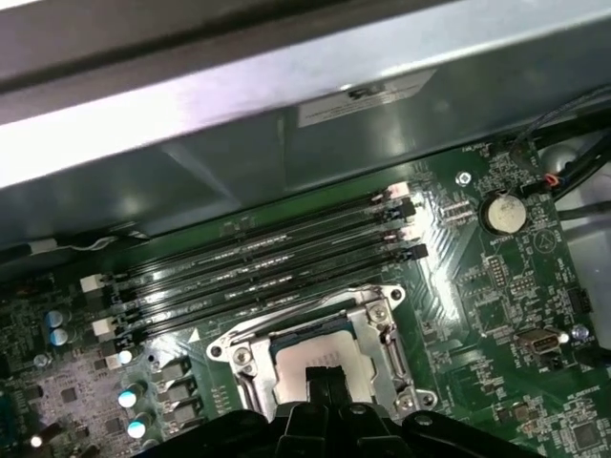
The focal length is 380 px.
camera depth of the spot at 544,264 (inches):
7.8
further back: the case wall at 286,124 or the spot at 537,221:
spot at 537,221
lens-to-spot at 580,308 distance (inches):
7.6
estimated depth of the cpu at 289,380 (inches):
7.1
